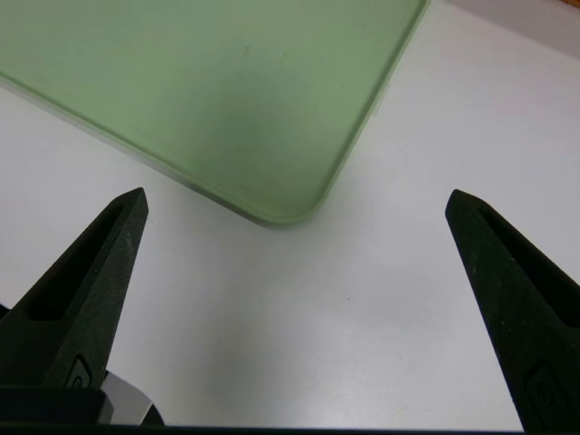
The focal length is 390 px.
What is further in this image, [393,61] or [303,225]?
[393,61]

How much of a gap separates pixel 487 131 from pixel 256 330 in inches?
8.82

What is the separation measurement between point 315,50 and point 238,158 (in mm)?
105

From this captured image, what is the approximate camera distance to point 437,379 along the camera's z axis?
269 millimetres

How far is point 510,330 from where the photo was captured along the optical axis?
0.089 metres

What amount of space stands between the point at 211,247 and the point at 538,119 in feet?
0.858

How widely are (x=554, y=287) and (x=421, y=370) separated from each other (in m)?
0.207

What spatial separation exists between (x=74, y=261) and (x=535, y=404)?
0.100 metres

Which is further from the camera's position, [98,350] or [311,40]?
[311,40]

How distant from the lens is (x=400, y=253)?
0.284 m

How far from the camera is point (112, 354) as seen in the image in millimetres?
263

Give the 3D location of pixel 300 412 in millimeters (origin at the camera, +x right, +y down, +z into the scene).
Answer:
(7, 130, 262)

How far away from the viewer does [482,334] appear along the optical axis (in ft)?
0.905

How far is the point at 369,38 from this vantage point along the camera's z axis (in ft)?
1.018

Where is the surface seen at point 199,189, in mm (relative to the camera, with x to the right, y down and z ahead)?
(-67, -21, 285)

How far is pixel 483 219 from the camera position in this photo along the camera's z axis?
105 mm

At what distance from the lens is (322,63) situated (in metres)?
0.305

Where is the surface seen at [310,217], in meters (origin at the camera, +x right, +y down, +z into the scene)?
(0.014, 0.000, 0.285)

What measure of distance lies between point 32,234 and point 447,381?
1.022 feet

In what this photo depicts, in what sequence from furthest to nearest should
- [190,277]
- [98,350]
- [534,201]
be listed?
[534,201] > [190,277] > [98,350]

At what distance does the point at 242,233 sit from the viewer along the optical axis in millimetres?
281

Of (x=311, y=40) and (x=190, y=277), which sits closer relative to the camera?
(x=190, y=277)

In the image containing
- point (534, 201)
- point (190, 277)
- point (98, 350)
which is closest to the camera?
point (98, 350)
